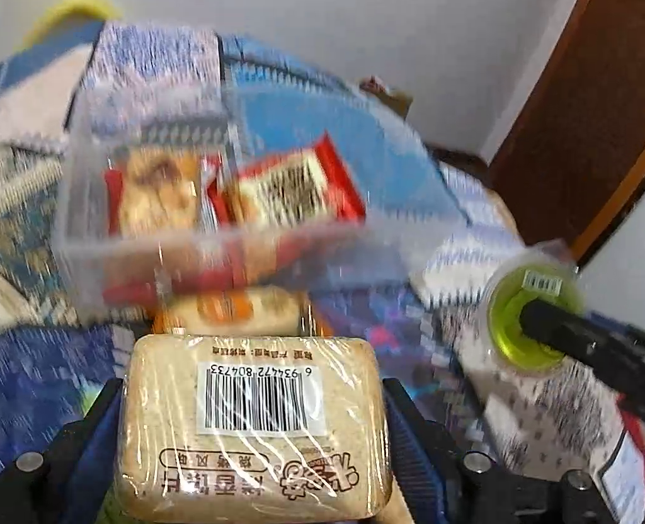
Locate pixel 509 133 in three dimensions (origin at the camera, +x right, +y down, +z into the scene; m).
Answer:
(1.092, -0.729, 1.955)

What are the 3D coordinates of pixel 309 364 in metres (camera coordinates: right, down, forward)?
(-0.003, 0.029, 0.106)

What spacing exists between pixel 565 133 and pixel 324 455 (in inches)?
83.22

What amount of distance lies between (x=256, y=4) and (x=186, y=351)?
4.485 feet

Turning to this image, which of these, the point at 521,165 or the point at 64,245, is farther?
the point at 521,165

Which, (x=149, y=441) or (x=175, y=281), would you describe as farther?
(x=175, y=281)

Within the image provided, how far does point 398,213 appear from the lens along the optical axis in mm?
363

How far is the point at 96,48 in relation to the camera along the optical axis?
0.370 meters

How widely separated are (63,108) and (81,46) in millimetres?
165

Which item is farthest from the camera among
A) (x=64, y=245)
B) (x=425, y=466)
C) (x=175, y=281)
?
(x=175, y=281)

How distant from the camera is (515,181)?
1.952 m

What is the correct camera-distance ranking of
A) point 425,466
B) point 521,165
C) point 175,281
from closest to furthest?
point 425,466, point 175,281, point 521,165

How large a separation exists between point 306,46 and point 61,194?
54.63 inches

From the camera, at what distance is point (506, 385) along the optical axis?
0.795 ft

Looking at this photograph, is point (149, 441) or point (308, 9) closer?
point (149, 441)

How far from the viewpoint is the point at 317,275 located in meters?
0.251

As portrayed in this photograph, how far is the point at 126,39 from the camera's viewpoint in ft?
1.275

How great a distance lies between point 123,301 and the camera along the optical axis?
199 millimetres

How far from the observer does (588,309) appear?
15.2 cm

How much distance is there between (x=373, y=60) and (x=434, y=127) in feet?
1.891

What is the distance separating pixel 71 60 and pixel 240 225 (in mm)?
347

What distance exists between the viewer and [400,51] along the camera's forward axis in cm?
145.6

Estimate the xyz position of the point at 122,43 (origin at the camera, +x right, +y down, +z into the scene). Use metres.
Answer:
(-0.236, -0.282, 0.382)
